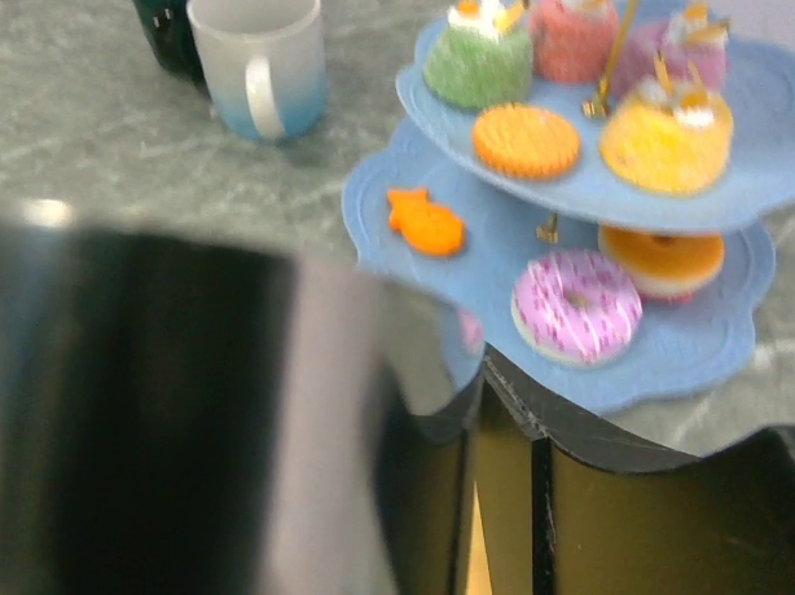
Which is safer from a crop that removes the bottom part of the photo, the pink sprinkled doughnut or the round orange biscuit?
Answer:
the round orange biscuit
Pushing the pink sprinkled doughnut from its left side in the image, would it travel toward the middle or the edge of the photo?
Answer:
the edge
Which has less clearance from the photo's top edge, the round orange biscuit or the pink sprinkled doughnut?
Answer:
the round orange biscuit
